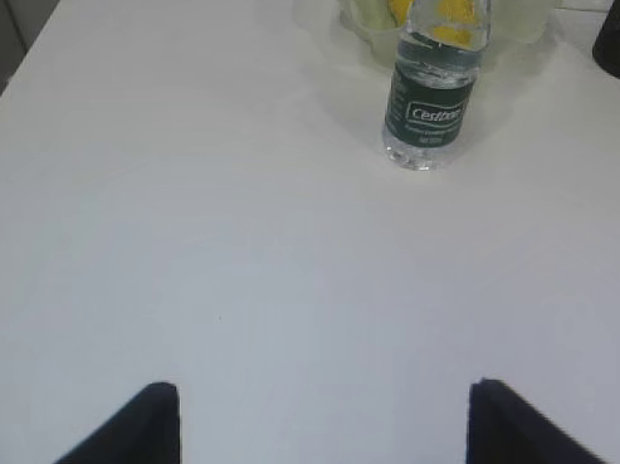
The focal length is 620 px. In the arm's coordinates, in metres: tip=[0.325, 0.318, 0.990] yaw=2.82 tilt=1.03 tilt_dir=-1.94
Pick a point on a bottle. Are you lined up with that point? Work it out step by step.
Bottle: pixel (445, 30)
Going straight down, the gripper lands: below the picture
Gap right in the picture ≈ 0.090 m
Gap up in the picture ≈ 0.316 m
Picture right, in the arm's axes = (cos(yaw), sin(yaw)) = (cos(2.82), sin(2.82)) = (-0.949, 0.316)
Picture up, in the arm's axes = (-sin(yaw), cos(yaw)) = (-0.316, -0.949)
Move = gap right × picture right + gap up × picture up = 0.090 × (-0.949, 0.316) + 0.316 × (-0.316, -0.949) = (-0.185, -0.271) m
Goal = tip + move = (0.325, 0.318) + (-0.185, -0.271) = (0.140, 0.047) m
Length of the move = √((-0.185)² + (-0.271)²) = 0.328 m
Lined up (within 0.02 m)? 0.328 ≥ 0.02, so no
